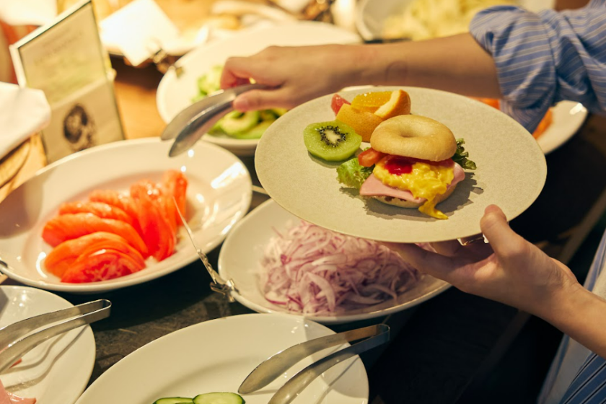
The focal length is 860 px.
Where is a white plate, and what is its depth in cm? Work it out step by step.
Pixel: (393, 224)
Edges: (259, 176), (545, 167)
Apparent size = √((545 - 259)² + (176 - 167)²) = 286 px
Real size ≈ 26.6 cm
Depth = focal length × real size / apparent size = 860 × 26.6 / 286 = 80.0 cm
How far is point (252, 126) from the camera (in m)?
1.194
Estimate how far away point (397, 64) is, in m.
1.032
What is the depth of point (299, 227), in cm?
98.1
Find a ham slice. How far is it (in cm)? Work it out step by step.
Pixel: (400, 193)
Edges: (360, 192), (464, 177)
Apparent size = √((464 - 360)² + (192 - 177)²) = 105 px
Real size ≈ 9.6 cm
Depth = focal length × real size / apparent size = 860 × 9.6 / 105 = 78.6 cm
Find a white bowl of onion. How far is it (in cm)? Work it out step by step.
Pixel: (316, 271)
Edges: (221, 249), (439, 293)
Apparent size = √((439 - 221)² + (293 - 249)²) = 222 px
Real size ≈ 23.8 cm
Depth = focal length × real size / apparent size = 860 × 23.8 / 222 = 92.2 cm
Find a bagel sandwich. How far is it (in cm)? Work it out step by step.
Pixel: (409, 164)
Edges: (337, 171), (472, 162)
Apparent size = √((472 - 337)² + (171 - 162)²) = 135 px
Real size ≈ 12.5 cm
Depth = focal length × real size / apparent size = 860 × 12.5 / 135 = 79.6 cm
